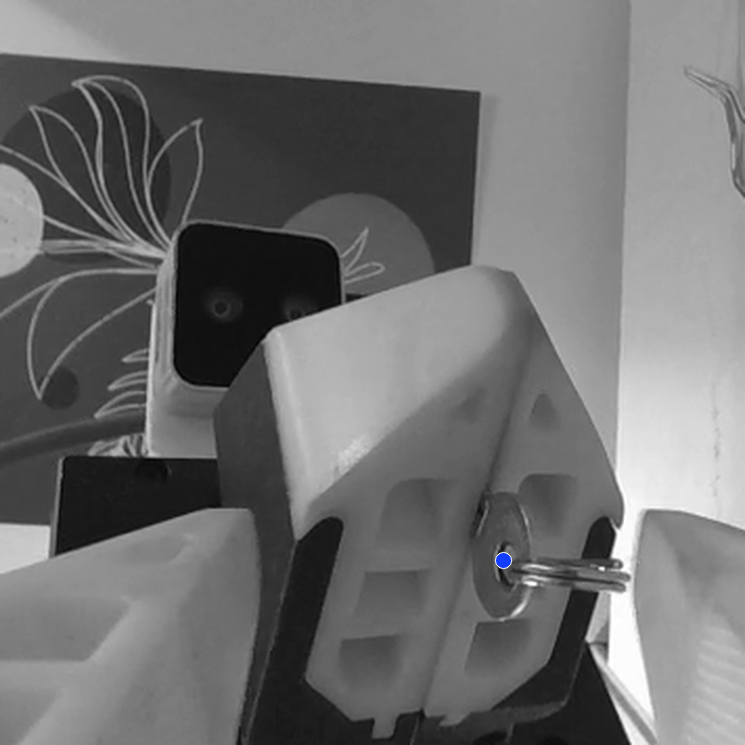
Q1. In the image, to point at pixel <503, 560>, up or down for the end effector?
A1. down

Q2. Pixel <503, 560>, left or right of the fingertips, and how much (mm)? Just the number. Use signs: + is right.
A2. +7

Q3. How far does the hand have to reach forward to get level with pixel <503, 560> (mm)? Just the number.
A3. 9

